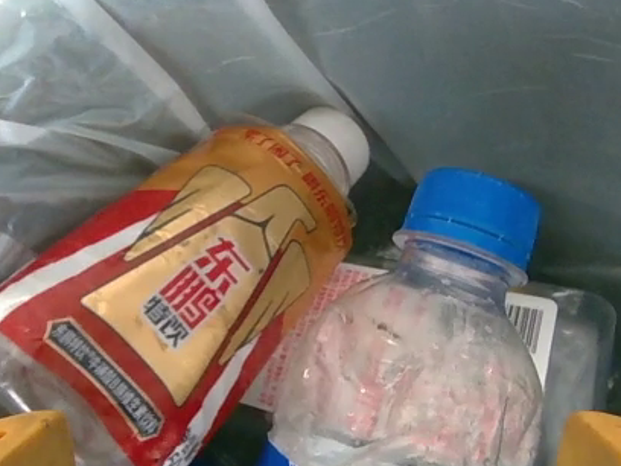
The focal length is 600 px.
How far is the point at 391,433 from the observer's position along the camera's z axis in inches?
5.00

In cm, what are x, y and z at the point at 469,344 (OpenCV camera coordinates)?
(3.6, 2.5, 13.7)

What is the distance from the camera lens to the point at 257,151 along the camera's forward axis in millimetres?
164

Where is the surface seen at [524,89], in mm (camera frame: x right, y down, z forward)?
(61, -41, 171)

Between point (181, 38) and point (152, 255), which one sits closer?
point (152, 255)

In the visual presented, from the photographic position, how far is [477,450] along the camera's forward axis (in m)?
0.13

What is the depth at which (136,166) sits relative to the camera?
0.17 metres

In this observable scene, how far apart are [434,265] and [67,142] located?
0.320ft

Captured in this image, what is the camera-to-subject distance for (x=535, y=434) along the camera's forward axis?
0.470 ft

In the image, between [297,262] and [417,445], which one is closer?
[417,445]

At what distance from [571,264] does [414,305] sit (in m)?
0.13

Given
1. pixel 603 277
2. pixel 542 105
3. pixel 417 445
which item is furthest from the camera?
pixel 603 277

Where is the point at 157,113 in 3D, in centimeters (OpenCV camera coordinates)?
(-4.4, -3.4, 17.0)

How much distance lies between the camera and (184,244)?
0.14 meters

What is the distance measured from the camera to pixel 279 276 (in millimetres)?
154

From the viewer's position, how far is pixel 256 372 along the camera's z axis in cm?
15.7

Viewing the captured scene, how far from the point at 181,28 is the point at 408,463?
0.12 meters

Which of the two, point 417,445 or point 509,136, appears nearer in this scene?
point 417,445

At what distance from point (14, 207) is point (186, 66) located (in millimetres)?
58

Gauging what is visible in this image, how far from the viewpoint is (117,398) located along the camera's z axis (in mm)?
124

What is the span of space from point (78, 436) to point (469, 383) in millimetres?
84

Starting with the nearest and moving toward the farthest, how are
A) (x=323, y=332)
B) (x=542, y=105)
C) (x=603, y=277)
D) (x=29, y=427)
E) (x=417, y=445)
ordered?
(x=29, y=427), (x=417, y=445), (x=323, y=332), (x=542, y=105), (x=603, y=277)

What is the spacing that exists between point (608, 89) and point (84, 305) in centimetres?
13.9
